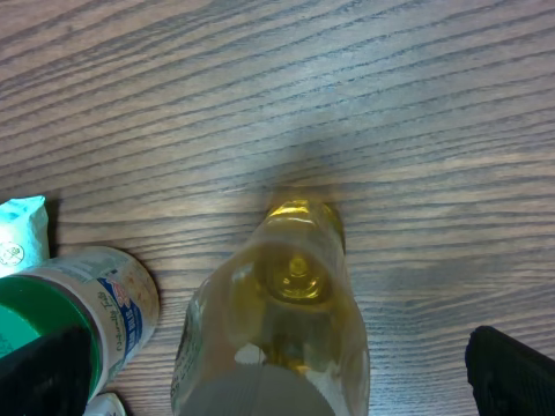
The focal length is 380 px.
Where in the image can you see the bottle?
[294,294]

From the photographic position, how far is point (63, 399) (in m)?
0.085

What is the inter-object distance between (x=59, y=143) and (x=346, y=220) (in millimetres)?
167

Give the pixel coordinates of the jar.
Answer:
(20, 335)

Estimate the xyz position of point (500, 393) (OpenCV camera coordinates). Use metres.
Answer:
(0.049, 0.041, 0.080)

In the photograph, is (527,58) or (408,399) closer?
(527,58)

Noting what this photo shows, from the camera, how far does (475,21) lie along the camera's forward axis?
7.08 inches

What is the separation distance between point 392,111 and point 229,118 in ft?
0.280

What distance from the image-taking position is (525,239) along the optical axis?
0.189 metres

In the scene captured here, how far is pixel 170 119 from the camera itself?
0.673 feet

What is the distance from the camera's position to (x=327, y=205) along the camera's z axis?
0.655 ft

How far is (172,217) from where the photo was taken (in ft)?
0.694

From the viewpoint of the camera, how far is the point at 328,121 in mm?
195

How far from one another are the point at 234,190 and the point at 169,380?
12.1 centimetres

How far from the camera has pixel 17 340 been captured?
13.5 cm

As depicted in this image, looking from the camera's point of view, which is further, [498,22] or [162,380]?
[162,380]

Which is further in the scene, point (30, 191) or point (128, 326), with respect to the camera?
point (30, 191)

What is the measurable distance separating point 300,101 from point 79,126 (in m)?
0.125

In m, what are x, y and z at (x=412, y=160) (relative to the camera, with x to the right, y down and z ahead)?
(0.070, -0.025, 0.191)
